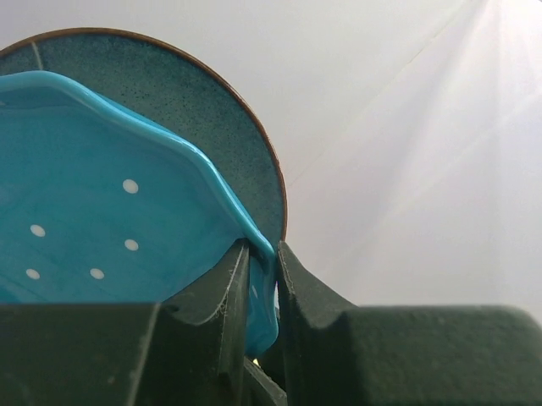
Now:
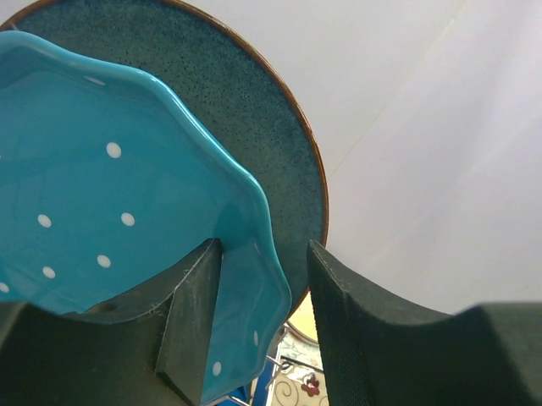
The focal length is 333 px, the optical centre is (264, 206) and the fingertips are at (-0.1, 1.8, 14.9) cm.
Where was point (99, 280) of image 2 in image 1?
[90, 288]
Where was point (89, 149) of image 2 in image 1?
[105, 181]
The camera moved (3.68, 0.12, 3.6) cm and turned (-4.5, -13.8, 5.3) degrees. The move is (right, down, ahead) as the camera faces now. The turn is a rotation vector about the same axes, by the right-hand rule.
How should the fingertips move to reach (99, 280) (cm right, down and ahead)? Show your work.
In image 1: (90, 288)
Lens distortion: small
With the camera's turn undone = (90, 288) rotated by (4.5, 13.8, -5.3) degrees = (190, 266)
Parallax in x = 190 − 99 = 91 px
Pixels from centre = 190 − 264 = -74 px
Depth = (focal length × move right − pixels from centre × move ahead) / parallax = (333 × 3.68 − (-74) × 3.6) / 91 = (1225.44 − (-266.4)) / 91 = 1491.84 / 91 = 16.4 cm
Right of the camera = (x − centre x) × depth / focal length = (99 − 264) × 16.4 / 333 = -8.1 cm
Down from the camera = (y − centre y) × depth / focal length = (280 − 206) × 16.4 / 333 = 3.6 cm
From the fingertips = (right, down, depth) − fingertips = (-8.1, 3.6, 16.4) − (-0.1, 1.8, 14.9) = (-8.0, 1.8, 1.5) cm
Between the fingers? no
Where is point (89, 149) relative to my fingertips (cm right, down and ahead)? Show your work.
In image 1: (105, 181)
Lens distortion: small
With the camera's turn undone = (105, 181) rotated by (4.5, 13.8, -5.3) degrees = (191, 168)
Parallax in x = 191 − 89 = 102 px
Pixels from centre = 191 − 264 = -73 px
Depth = (focal length × move right − pixels from centre × move ahead) / parallax = (333 × 3.68 − (-73) × 3.6) / 102 = (1225.44 − (-262.8)) / 102 = 1488.24 / 102 = 14.6 cm
Right of the camera = (x − centre x) × depth / focal length = (89 − 264) × 14.6 / 333 = -7.7 cm
Down from the camera = (y − centre y) × depth / focal length = (149 − 206) × 14.6 / 333 = -2.5 cm
From the fingertips = (right, down, depth) − fingertips = (-7.7, -2.5, 14.6) − (-0.1, 1.8, 14.9) = (-7.6, -4.3, -0.3) cm
Between the fingers? no
